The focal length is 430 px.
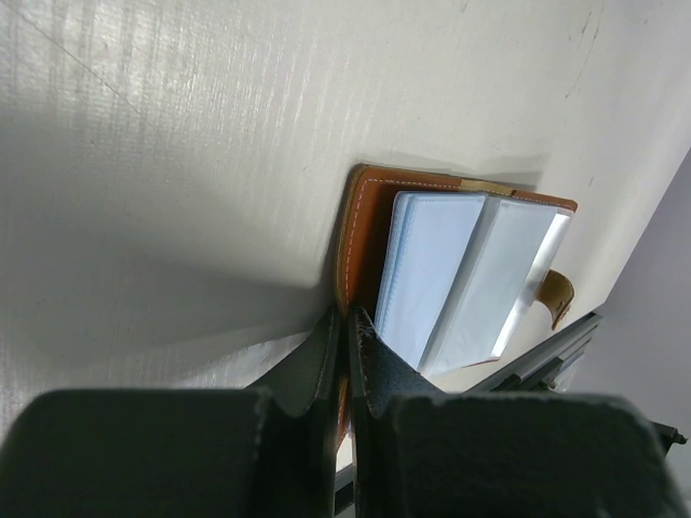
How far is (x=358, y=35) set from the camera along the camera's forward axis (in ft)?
0.356

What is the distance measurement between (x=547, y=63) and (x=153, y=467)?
0.209 metres

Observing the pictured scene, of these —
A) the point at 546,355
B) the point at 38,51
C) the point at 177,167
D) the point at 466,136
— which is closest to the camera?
the point at 38,51

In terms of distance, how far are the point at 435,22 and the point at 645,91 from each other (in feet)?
0.865

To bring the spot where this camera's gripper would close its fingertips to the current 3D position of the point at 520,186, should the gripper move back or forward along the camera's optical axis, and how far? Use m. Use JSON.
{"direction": "forward", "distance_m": 0.081}

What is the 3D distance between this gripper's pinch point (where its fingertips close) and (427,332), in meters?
0.052

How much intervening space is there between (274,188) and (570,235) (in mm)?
304

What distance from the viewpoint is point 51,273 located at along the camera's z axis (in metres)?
0.080

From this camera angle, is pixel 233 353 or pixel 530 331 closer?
pixel 233 353

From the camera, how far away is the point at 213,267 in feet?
0.351

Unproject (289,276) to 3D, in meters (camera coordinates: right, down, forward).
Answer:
(-0.023, 0.007, 0.130)

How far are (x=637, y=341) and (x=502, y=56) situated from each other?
67.6 centimetres

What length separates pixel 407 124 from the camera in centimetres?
13.8

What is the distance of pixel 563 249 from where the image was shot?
1.168 feet

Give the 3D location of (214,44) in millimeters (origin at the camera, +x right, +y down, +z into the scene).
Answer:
(-30, -40, 83)

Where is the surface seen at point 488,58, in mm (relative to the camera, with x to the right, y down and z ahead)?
(43, -69, 155)

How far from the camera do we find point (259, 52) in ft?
0.299

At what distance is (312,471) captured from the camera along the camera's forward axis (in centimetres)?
6.0

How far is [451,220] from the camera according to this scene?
165mm

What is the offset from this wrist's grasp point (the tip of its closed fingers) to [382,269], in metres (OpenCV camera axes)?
(0.008, -0.011, 0.006)

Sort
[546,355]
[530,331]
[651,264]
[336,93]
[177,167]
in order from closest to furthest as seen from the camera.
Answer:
[177,167]
[336,93]
[530,331]
[546,355]
[651,264]

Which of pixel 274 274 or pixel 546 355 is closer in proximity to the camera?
pixel 274 274

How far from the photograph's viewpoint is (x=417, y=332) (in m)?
0.181

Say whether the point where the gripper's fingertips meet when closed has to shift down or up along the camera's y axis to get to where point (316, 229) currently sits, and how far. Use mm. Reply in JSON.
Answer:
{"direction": "up", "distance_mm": 24}

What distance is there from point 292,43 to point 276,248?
2.06 inches

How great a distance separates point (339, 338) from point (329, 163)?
49 millimetres

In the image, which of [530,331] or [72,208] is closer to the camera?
[72,208]
